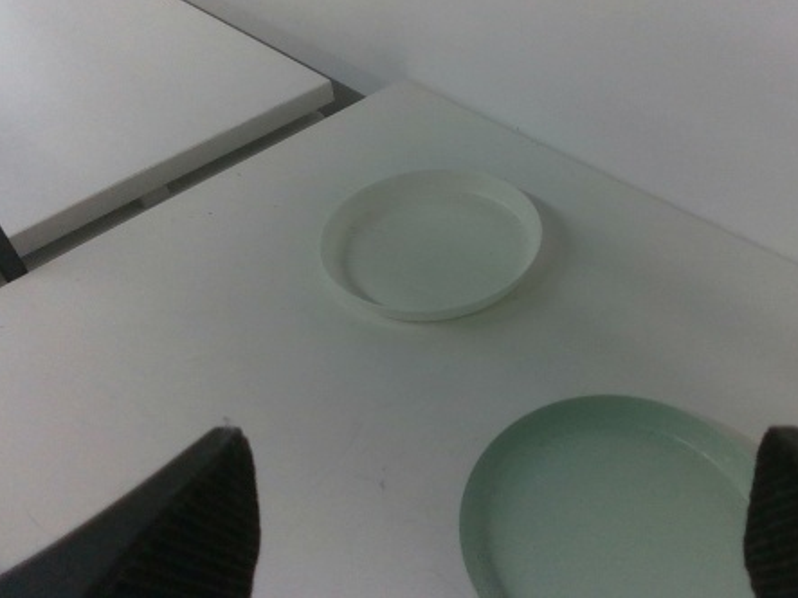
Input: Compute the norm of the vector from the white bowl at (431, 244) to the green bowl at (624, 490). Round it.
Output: 11 inches.
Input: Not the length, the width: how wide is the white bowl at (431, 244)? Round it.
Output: 7 inches.
